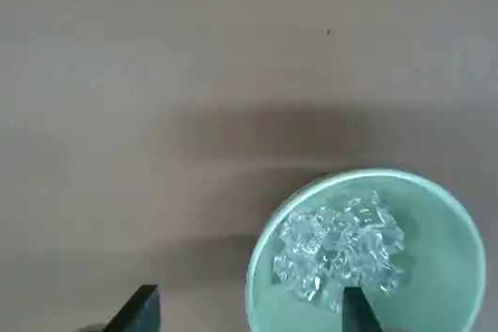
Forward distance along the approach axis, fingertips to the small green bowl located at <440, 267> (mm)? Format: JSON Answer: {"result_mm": 48}
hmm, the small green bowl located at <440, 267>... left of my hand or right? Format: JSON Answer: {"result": "right"}
